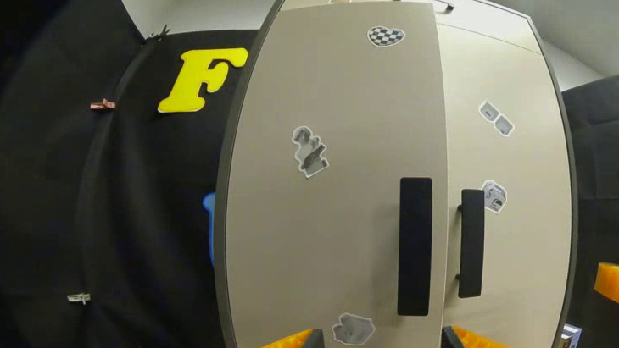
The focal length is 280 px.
Operator: what depth is pixel (178, 206) at
Use mm.
Robot: Approximately 784 millimeters.
Operator: Depth of pixel (471, 175) from the viewer (mm)?
Robot: Approximately 326 millimeters.
Operator: Of the two, pixel (209, 73) and pixel (544, 140), which one is farther back?
Robot: Pixel (209, 73).
Operator: what's the real distance pixel (616, 184) to pixel (178, 206)
Use mm.
Robot: Approximately 1662 millimeters.
Operator: Of pixel (594, 72) and pixel (616, 184), which is a longer way from the camera?
Robot: Pixel (594, 72).
